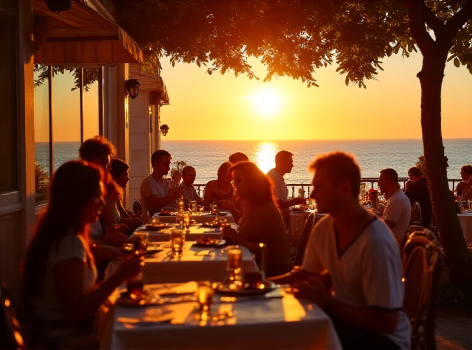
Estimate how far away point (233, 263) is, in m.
3.43
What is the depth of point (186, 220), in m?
6.50
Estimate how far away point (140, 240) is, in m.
4.61
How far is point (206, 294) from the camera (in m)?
2.90
